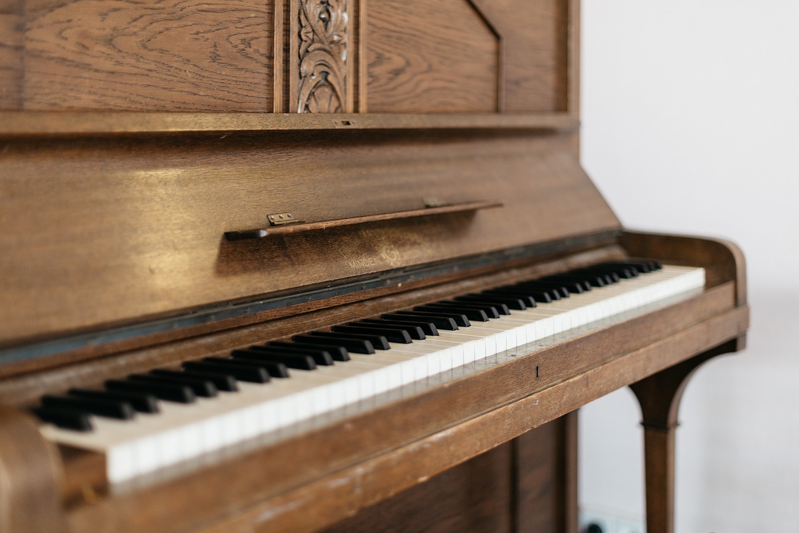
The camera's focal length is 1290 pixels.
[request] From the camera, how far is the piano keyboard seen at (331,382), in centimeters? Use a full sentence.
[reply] The piano keyboard seen at (331,382) is at a depth of 139 cm.
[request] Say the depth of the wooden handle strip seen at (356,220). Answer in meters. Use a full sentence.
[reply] From the lens, the wooden handle strip seen at (356,220) is about 1.75 m away.
